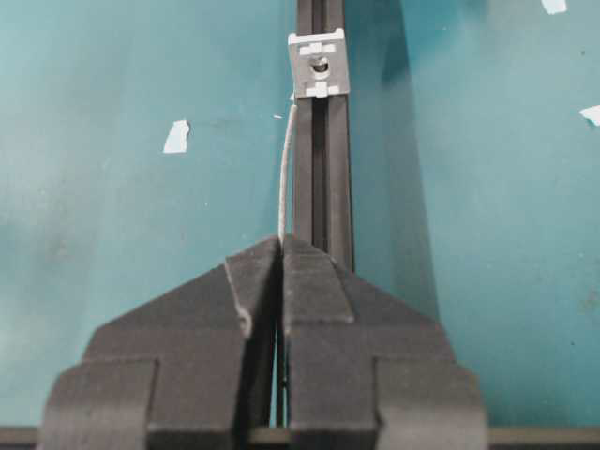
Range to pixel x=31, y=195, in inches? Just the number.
10.5
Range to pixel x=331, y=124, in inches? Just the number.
8.6
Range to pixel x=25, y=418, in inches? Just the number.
8.5
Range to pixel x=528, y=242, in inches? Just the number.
8.8
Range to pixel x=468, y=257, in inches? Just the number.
8.8
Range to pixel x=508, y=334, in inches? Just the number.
8.2
